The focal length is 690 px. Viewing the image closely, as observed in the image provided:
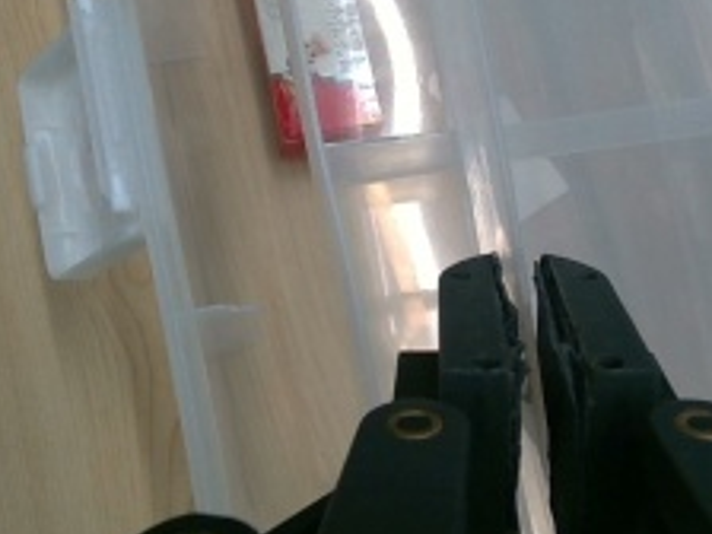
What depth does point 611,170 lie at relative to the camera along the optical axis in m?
0.196

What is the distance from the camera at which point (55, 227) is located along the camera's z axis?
22.1cm

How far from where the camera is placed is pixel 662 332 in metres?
0.191

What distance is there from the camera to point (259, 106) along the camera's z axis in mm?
293

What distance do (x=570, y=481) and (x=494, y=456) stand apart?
0.011 meters

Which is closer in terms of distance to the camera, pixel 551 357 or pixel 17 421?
pixel 551 357

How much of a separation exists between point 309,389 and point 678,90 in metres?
0.170

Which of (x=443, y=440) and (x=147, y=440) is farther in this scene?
(x=147, y=440)

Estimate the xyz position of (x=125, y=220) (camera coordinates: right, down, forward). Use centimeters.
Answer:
(-5.9, -1.2, 19.1)

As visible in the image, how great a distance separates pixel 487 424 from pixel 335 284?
204mm

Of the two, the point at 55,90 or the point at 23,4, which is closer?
the point at 55,90

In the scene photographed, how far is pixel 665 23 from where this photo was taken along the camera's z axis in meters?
0.204

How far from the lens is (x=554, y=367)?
3.40 inches

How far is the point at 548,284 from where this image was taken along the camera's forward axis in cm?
10.2

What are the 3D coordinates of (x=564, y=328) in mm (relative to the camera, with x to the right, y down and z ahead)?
(27, 8, 88)

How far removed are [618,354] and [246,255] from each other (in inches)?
8.45

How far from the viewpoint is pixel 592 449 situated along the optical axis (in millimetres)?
77
